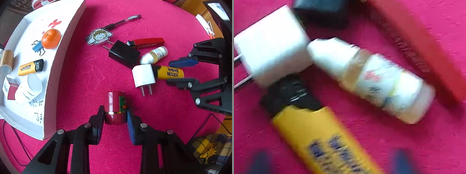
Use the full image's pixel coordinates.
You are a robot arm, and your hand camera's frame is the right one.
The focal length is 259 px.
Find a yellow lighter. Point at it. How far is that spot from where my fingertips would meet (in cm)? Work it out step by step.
Where the fingertips would meet: at (333, 155), depth: about 12.9 cm
Yellow lighter: at (334, 162), depth: about 10.5 cm
Ahead = object depth - fingertip depth = 10.5 - 12.9 = -2.4 cm
Right of the fingertips: about 0.0 cm
Down from the fingertips: about -0.3 cm
Total distance = sqrt(ahead^2 + right^2 + down^2) = sqrt((-2.4)^2 + 0.0^2 + (-0.3)^2) = 2.4 cm
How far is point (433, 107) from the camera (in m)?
0.12
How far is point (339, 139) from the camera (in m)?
0.11
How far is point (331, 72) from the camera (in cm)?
11.5
